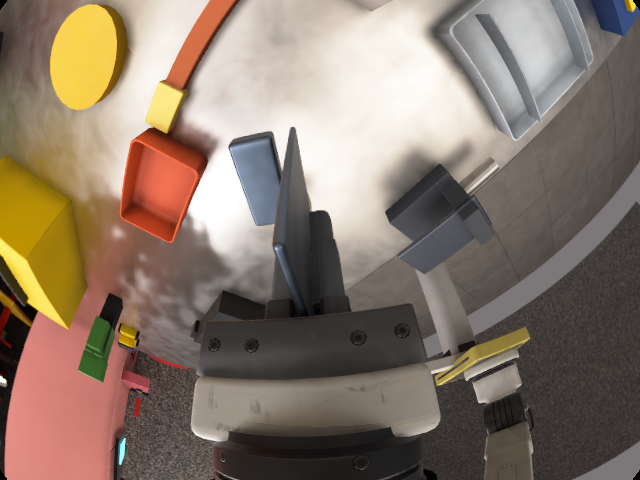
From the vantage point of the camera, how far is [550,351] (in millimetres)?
2164

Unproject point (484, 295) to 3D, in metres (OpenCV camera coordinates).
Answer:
(1.986, 0.670, 2.338)

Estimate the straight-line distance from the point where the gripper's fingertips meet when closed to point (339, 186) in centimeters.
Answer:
16.5

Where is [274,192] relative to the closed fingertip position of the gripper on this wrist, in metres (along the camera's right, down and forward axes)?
(-0.017, -0.016, -0.010)

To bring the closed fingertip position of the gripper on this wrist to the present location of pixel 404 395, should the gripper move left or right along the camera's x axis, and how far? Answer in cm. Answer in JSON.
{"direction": "right", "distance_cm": 2.8}

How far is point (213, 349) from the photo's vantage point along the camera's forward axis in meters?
0.06

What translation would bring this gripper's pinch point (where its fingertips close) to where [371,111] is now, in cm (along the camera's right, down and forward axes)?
(6.0, -12.4, 8.7)

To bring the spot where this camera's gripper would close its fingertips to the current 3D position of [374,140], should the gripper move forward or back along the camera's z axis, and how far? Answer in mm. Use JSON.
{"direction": "forward", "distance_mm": 111}

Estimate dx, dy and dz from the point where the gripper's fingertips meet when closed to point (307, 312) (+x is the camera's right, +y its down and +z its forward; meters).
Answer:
(0.003, 0.032, -0.058)

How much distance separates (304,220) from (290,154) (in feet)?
0.09

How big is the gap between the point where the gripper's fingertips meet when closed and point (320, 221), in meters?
0.02

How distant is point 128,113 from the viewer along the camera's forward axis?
0.18 m

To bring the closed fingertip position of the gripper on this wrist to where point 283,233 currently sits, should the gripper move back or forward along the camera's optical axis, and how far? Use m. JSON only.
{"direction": "back", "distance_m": 0.078}

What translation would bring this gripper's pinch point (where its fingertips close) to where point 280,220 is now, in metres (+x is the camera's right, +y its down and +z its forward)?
(-0.002, 0.005, -0.076)

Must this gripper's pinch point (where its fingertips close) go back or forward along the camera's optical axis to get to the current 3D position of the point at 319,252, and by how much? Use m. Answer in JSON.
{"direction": "back", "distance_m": 0.029}

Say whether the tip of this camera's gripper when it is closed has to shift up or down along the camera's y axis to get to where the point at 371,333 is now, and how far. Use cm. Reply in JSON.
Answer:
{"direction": "down", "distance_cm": 3.6}

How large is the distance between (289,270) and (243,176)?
0.250 feet

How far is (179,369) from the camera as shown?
1.48 m

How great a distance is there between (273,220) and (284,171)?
65 millimetres

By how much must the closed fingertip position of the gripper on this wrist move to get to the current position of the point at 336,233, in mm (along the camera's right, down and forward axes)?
(30, 0, 207)
